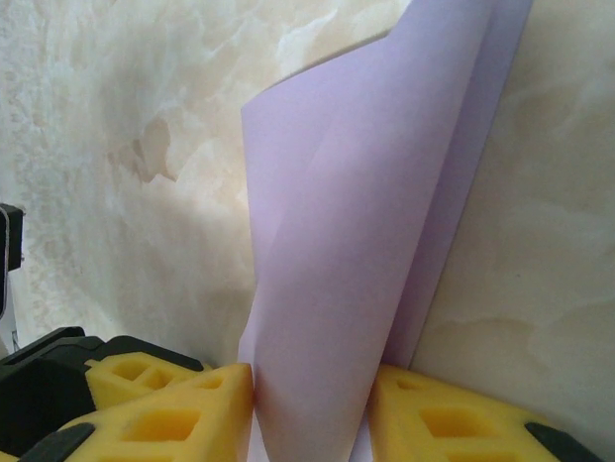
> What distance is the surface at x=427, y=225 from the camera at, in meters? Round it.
0.08 meters
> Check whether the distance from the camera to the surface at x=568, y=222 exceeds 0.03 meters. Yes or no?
yes
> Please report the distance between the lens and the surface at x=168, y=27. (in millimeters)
149 millimeters
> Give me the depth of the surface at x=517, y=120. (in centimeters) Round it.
7 centimeters
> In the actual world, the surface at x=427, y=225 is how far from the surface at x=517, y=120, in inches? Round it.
1 inch
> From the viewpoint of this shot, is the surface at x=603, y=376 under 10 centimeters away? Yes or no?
yes
